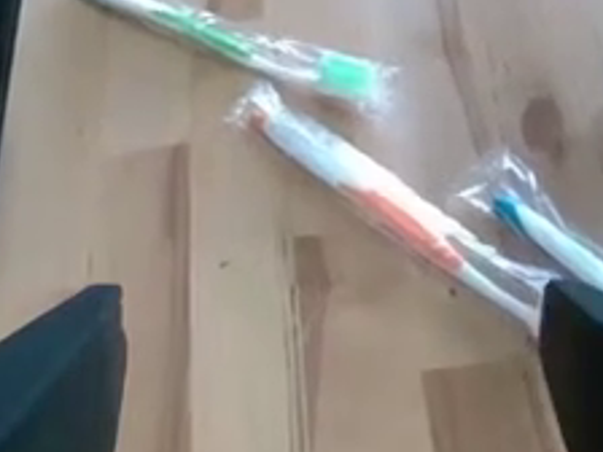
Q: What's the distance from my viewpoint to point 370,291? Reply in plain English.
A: Somewhere near 34.6 cm.
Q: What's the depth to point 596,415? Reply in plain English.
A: Around 9.5 cm.
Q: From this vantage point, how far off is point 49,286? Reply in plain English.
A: The depth is 36.9 cm.
